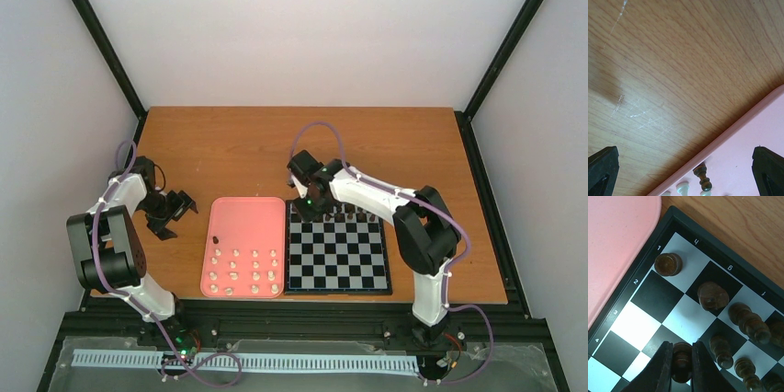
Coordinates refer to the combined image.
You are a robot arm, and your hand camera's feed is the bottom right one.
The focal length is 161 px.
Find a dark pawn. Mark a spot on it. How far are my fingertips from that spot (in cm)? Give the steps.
Where the fingertips would meet: at (683, 350), depth ≈ 9.5 cm
Dark pawn: at (681, 353), depth ≈ 9.0 cm
Forward = object depth - fingertip depth = 9.0 - 9.5 = -0.5 cm
Right of the fingertips ≈ -0.1 cm
Down from the fingertips ≈ 0.0 cm
Total distance = √(forward² + right² + down²) = √((-0.5)² + (-0.1)² + 0.0²) = 0.5 cm
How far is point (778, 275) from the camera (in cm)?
13.3
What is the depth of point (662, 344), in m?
0.083
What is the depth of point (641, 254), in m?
0.122
